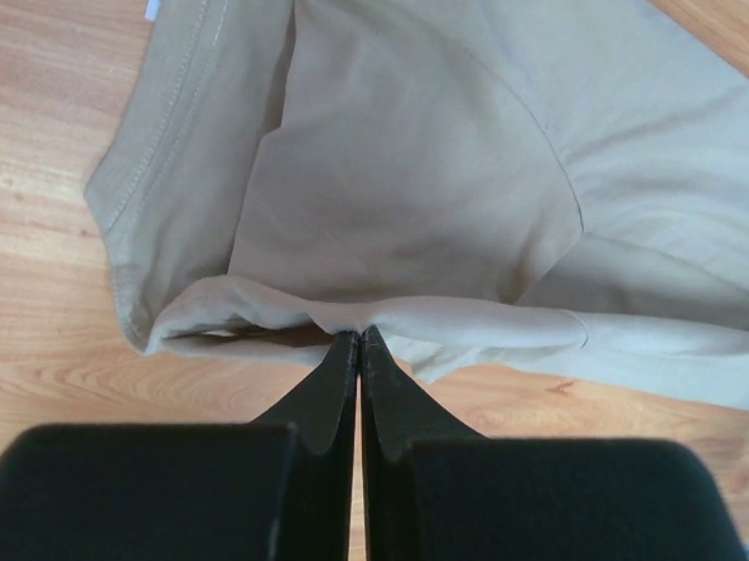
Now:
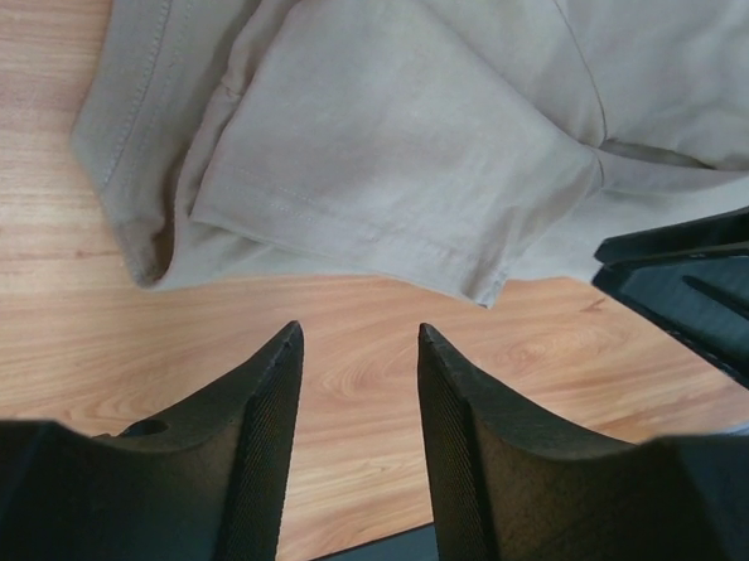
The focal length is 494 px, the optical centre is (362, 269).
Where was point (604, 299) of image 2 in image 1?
[573, 383]
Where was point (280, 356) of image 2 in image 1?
on the gripper
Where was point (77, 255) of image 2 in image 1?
[81, 233]
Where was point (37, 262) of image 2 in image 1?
[45, 232]
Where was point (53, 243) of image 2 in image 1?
[63, 219]
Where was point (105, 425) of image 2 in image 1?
[71, 392]
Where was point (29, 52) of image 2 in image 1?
[82, 58]
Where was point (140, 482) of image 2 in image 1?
on the gripper
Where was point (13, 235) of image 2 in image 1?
[31, 204]
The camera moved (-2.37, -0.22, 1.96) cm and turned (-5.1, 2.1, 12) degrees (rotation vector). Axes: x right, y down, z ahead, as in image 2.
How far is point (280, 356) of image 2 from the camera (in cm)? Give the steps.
Match in image 1: it moves with the camera, so can't triangulate
Depth ≈ 11.2 cm
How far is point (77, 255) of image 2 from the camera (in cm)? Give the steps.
Match in image 1: (81, 233)
Lens distortion: small
With the camera's turn undone = (81, 233) rotated by (5.1, -2.1, -12) degrees = (49, 251)
Parallax in x = 49 - 77 = -28 px
Pixels from centre = 49 - 362 = -313 px
Depth = (focal length × move right - pixels from centre × move ahead) / parallax = (494 × (-2.37) - (-313) × 1.96) / (-28) = (-1170.78 - (-613.48)) / (-28) = -557.3 / (-28) = 19.9 cm
